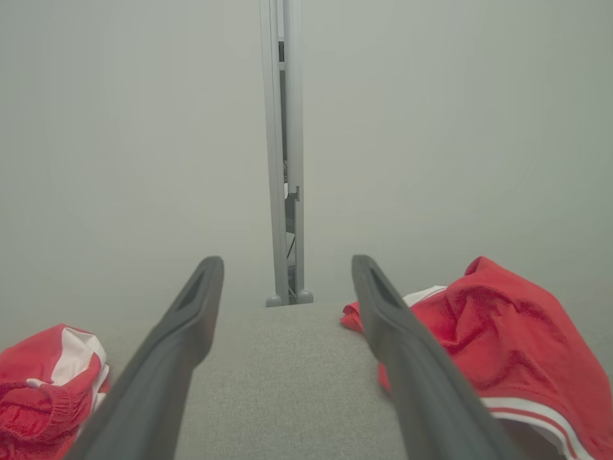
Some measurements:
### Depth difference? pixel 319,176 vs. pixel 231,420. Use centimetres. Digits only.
45.1

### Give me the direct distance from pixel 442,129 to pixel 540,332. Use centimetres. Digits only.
58.1

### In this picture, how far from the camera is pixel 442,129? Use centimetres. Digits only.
72.7

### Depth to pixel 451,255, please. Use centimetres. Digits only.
81.2

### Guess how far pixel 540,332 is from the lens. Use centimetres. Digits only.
24.5

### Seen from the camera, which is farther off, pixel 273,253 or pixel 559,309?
pixel 273,253

